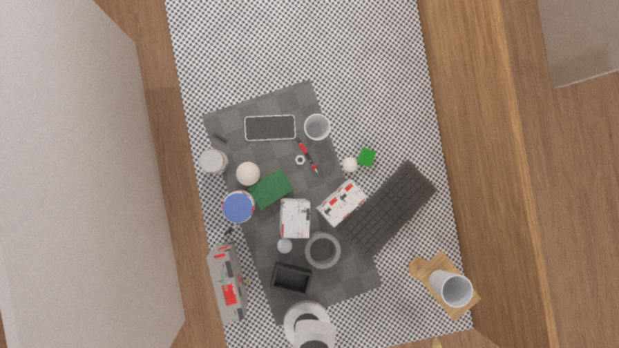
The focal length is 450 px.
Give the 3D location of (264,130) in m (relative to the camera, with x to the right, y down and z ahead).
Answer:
(-0.129, -0.125, 1.310)

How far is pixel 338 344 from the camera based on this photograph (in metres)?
1.337

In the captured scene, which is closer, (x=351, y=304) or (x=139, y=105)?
(x=351, y=304)

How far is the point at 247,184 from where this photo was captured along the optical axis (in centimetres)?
126.3

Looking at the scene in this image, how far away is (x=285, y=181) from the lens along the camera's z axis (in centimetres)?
129.2

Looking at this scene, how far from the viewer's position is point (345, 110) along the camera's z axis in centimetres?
134.2

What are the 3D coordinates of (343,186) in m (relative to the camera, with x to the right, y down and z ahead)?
(0.096, 0.035, 1.297)

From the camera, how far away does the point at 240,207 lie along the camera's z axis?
1.173m

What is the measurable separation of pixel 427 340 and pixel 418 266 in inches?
39.03

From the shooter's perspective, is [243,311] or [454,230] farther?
[454,230]

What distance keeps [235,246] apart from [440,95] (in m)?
0.746

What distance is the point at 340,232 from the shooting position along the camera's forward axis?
1.324m

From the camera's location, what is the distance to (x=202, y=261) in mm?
2059

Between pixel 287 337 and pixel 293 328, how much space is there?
3.1 cm

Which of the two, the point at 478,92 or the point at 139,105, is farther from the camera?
the point at 139,105

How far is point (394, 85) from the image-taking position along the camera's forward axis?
135.6 cm

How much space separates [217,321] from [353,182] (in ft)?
3.822
